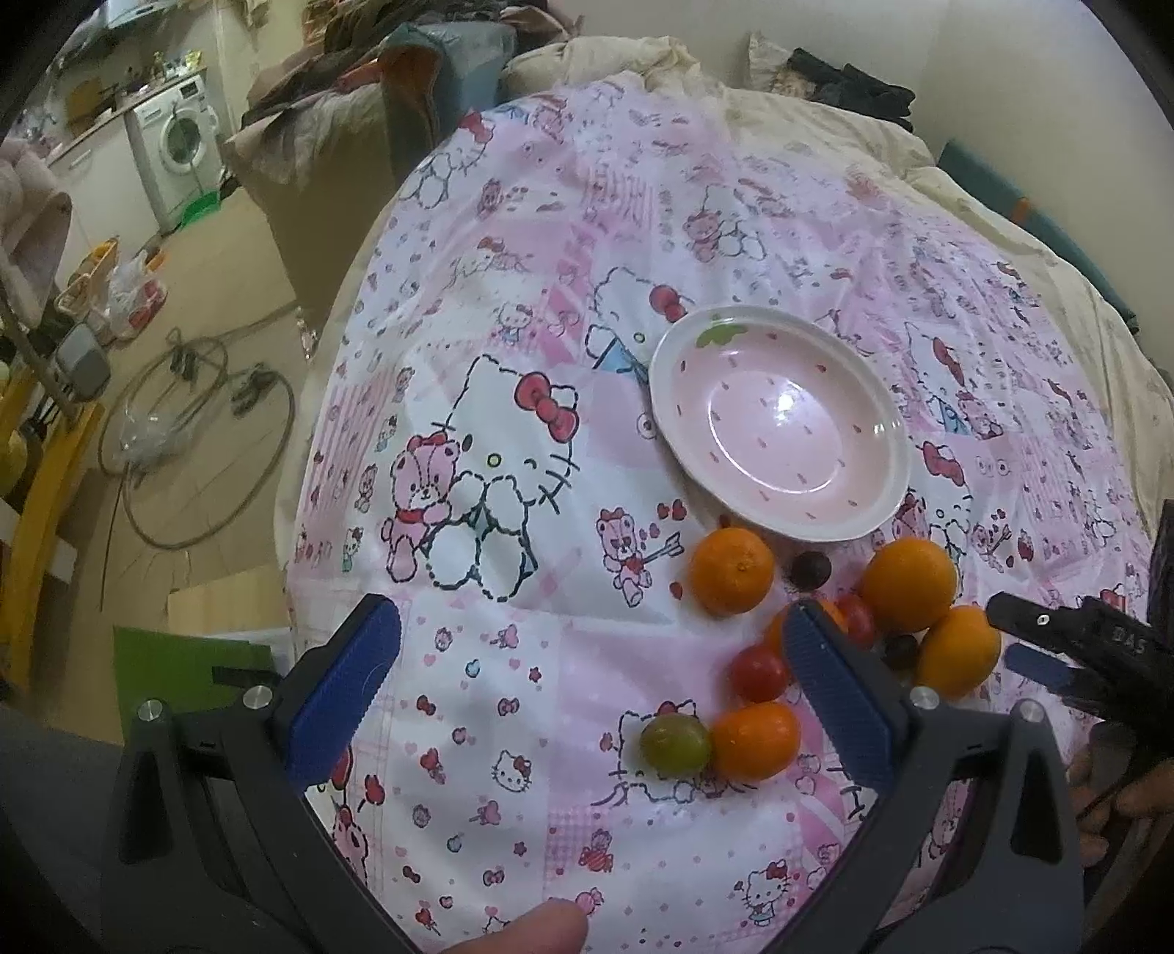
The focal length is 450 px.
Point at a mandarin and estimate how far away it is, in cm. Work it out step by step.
Pixel: (733, 570)
Opposite edges: (695, 602), (764, 542)
Apparent size = √((764 − 695)² + (602 − 542)²) = 91 px
True size ≈ 4.6 cm
Depth = focal length × true size ÷ apparent size = 450 × 4.6 ÷ 91 = 22.7 cm
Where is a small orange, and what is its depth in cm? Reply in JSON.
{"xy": [757, 739], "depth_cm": 15.9}
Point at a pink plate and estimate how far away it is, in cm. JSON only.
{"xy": [678, 432], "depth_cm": 26.4}
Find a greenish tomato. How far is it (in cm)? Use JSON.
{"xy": [674, 742], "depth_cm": 16.7}
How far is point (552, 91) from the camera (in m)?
0.437
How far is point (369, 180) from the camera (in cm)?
52.2
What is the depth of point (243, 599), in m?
0.478
